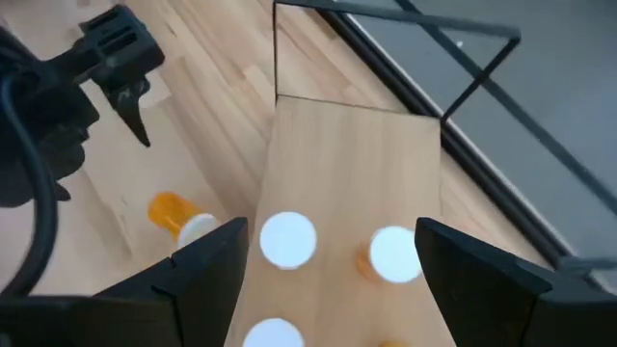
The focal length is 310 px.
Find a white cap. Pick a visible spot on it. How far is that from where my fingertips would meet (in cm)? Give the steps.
Where the fingertips would meet: pixel (335, 228), depth: about 10.9 cm
White cap: pixel (287, 236), depth: about 24.0 cm
Forward = object depth - fingertip depth = 24.0 - 10.9 = 13.1 cm
Right of the fingertips: about -2.4 cm
Down from the fingertips: about 2.9 cm
Distance = sqrt(forward^2 + right^2 + down^2) = sqrt(13.1^2 + (-2.4)^2 + 2.9^2) = 13.6 cm
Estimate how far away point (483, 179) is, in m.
0.386
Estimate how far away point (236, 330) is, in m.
0.283
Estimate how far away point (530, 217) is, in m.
0.371
